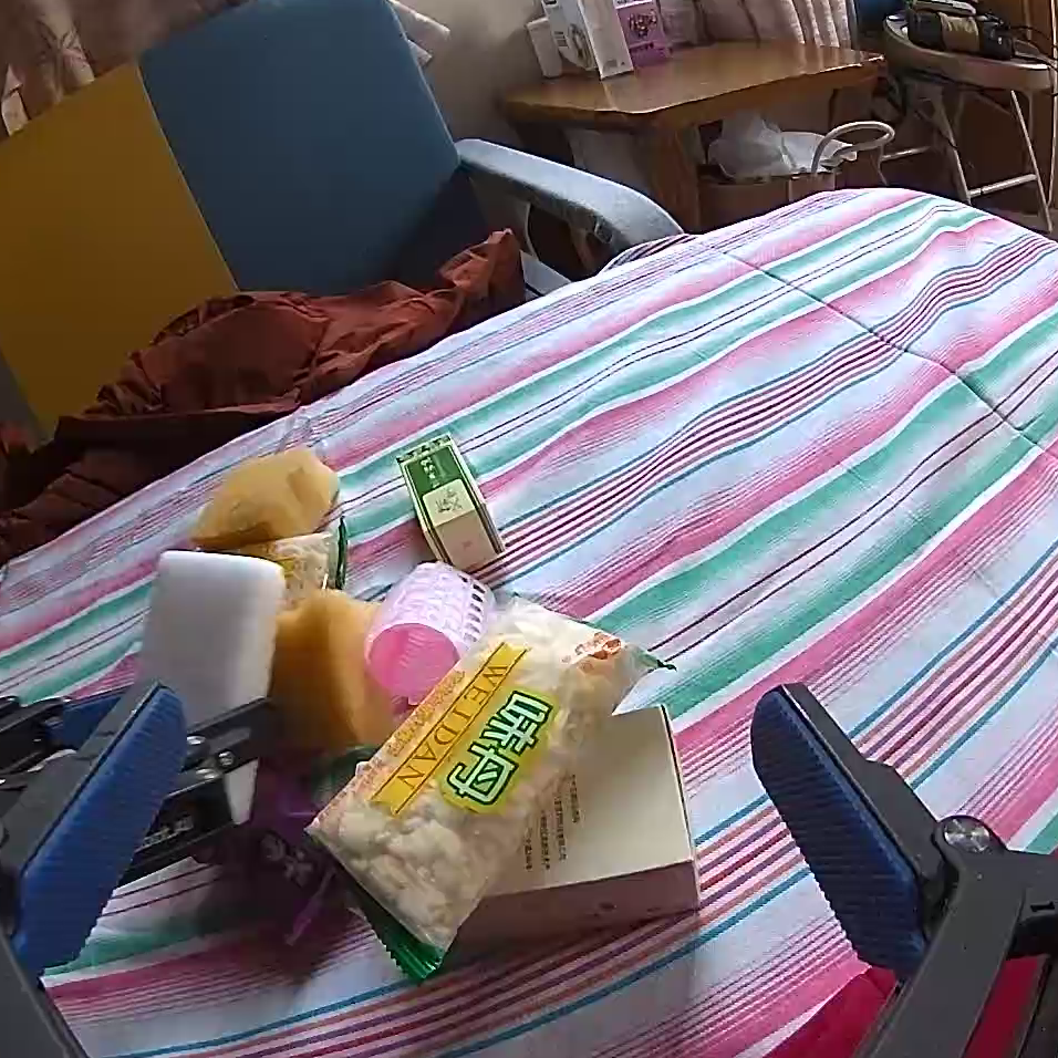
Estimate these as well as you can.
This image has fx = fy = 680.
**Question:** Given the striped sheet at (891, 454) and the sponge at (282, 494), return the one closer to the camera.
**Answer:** striped sheet

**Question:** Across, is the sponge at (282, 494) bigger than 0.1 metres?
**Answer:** no

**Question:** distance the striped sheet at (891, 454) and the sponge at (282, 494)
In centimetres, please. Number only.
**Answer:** 30.7

